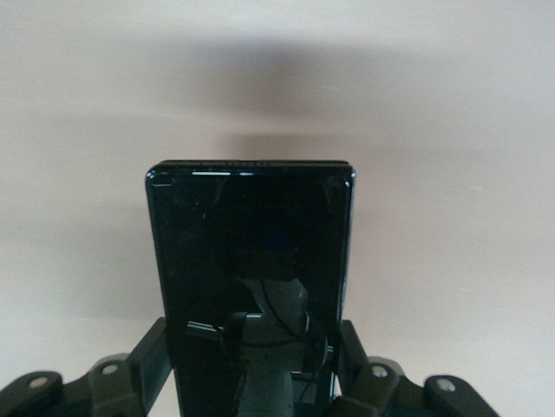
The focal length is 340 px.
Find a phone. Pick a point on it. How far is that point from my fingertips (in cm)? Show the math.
Where the fingertips would meet: pixel (257, 332), depth ~ 16.4 cm
Phone: pixel (251, 234), depth ~ 11.6 cm
Ahead = object depth - fingertip depth = 11.6 - 16.4 = -4.8 cm
Right of the fingertips ~ 0.1 cm
Down from the fingertips ~ -5.1 cm
Distance = sqrt(ahead**2 + right**2 + down**2) = sqrt((-4.8)**2 + 0.1**2 + (-5.1)**2) = 7.0 cm
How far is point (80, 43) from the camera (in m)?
0.177
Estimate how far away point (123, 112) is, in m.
0.194
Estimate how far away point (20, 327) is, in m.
0.277
